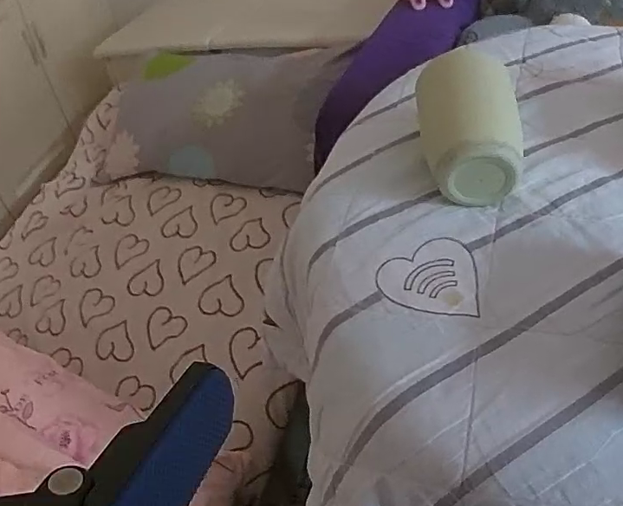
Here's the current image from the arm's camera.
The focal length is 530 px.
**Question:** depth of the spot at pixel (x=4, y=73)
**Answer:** 5.0 ft, roughly.

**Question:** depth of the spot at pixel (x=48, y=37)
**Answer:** 5.4 ft, roughly.

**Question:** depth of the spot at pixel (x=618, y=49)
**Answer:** 1.6 ft, roughly.

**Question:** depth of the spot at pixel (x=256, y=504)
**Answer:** 2.5 ft, roughly.

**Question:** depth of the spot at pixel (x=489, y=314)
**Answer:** 1.0 ft, roughly.

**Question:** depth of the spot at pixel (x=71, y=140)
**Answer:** 6.2 ft, roughly.

